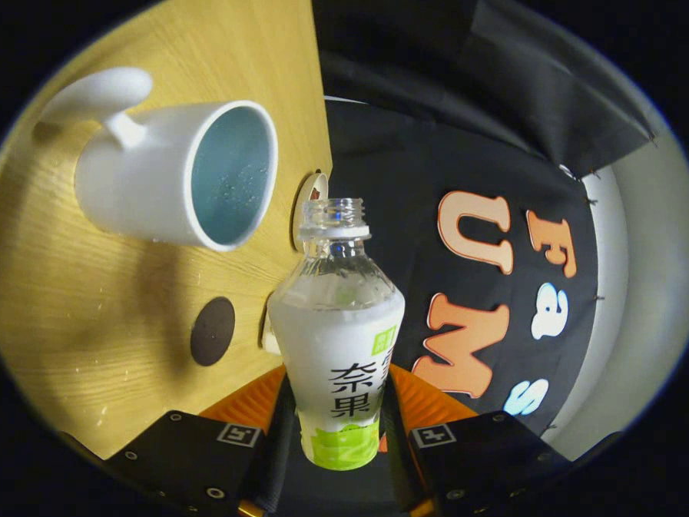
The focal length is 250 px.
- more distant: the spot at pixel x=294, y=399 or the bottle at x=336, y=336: The spot at pixel x=294, y=399.
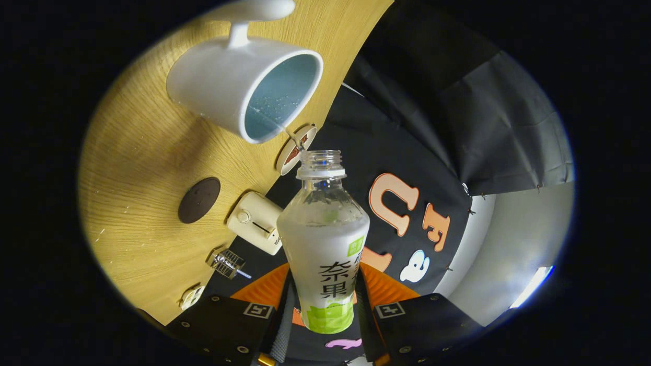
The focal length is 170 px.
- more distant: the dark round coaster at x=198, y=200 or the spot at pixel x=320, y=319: The dark round coaster at x=198, y=200.
